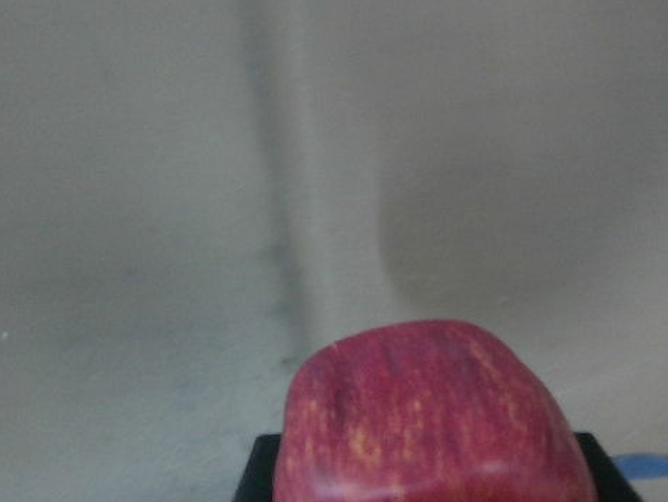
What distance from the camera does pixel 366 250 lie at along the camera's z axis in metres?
0.208

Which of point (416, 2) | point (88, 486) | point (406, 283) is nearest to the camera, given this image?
point (416, 2)

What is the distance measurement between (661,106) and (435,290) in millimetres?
87

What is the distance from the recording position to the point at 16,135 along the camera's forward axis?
0.689 ft

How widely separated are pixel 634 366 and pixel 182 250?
15.0 cm

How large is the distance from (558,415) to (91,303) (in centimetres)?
15.6

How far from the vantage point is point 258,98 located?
0.198 meters

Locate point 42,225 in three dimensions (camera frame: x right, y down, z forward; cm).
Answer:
(-9.3, -0.8, 21.8)

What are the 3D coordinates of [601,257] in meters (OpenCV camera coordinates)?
(0.083, 0.002, 0.201)

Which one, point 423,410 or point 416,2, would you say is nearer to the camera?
point 423,410

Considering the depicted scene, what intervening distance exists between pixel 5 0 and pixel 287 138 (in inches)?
3.61

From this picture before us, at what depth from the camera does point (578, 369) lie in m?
0.212

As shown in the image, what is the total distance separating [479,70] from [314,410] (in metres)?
0.112

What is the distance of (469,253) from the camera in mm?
205

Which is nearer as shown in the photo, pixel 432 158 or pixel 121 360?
pixel 432 158

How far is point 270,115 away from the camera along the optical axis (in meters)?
0.199

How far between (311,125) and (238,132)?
2.2 centimetres

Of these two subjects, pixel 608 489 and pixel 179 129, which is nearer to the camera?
pixel 608 489

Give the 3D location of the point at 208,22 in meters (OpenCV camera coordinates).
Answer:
(-0.036, -0.067, 0.193)

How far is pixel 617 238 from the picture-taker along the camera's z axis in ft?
0.651

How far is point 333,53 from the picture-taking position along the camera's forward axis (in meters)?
0.192

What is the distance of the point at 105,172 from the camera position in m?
0.210

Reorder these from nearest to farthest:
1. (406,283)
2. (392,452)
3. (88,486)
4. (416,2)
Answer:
(392,452) → (416,2) → (406,283) → (88,486)
